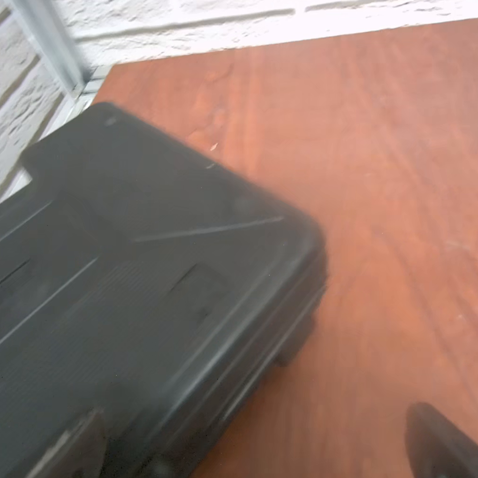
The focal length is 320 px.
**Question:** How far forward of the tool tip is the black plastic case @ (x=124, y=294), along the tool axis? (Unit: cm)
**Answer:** Around 4.6 centimetres to go.

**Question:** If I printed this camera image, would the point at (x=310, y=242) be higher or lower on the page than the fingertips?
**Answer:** In the camera image, the point at (x=310, y=242) appears higher than the fingertips.

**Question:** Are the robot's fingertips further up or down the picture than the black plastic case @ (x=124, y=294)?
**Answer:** The robot's fingertips are further down in the picture.

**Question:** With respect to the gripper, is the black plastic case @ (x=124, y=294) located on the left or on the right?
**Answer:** My answer: left.

